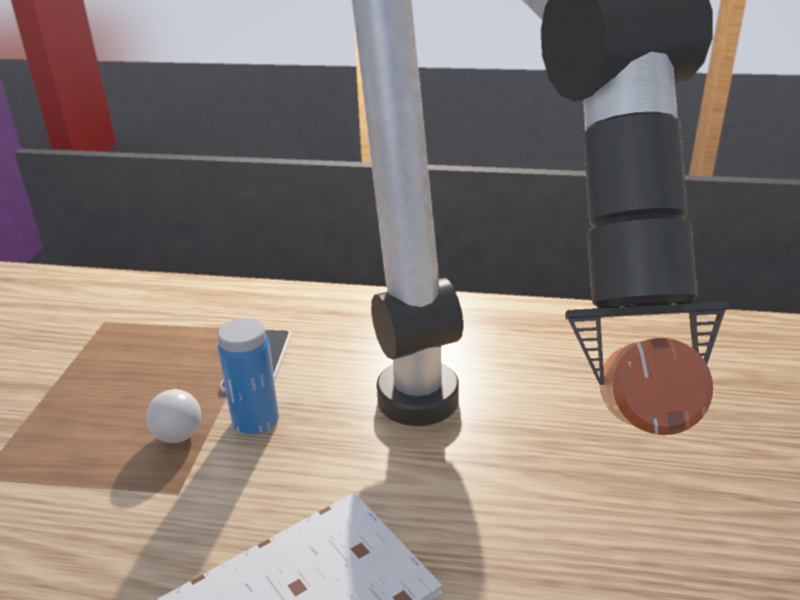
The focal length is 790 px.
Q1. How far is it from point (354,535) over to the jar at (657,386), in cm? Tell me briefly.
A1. Looks like 44.9 cm.

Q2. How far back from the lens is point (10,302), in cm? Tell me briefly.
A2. Close to 130.6 cm.

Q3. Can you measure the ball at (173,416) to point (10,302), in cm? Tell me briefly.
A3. 52.5 cm or so.

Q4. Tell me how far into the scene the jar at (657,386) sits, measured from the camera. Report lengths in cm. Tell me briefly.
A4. Roughly 50.7 cm from the viewpoint.

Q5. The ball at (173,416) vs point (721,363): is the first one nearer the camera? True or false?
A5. true

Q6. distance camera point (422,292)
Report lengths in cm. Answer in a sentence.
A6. Point (422,292) sits about 94.3 cm away.

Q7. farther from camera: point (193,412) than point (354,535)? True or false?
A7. true

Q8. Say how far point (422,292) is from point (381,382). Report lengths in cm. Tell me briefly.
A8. Just about 16.0 cm.

